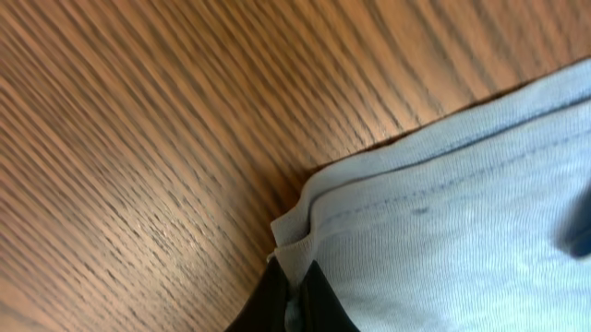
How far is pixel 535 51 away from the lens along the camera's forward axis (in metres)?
0.083

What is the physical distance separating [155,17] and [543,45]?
4.21 inches

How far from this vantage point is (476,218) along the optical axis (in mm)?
94

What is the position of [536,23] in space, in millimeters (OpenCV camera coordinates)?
(66, -39, 82)

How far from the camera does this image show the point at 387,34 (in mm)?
82

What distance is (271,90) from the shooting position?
85mm

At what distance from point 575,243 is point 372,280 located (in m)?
0.067

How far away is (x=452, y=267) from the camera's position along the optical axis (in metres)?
0.099

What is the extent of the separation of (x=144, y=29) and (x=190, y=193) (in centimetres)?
4.7

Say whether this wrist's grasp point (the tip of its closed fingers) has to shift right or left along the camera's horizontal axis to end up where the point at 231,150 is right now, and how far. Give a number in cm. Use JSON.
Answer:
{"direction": "left", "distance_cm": 1.8}

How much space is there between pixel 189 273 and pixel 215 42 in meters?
0.072

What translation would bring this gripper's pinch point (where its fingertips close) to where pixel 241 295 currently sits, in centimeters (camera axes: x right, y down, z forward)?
(-1.7, 0.9, 0.4)

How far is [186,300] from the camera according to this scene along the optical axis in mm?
100

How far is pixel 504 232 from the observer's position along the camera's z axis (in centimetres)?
9.6

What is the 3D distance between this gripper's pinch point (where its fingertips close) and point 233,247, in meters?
0.021

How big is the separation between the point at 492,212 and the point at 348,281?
0.166ft

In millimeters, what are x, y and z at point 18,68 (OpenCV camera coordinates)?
(-77, -27, 82)

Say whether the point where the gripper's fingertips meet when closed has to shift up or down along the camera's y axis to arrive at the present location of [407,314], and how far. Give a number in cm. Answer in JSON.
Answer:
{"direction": "down", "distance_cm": 1.8}

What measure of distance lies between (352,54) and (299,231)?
0.177ft

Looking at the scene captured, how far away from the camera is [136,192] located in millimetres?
91

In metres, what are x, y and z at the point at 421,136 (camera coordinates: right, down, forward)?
(0.036, -0.009, 0.087)

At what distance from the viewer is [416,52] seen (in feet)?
0.271
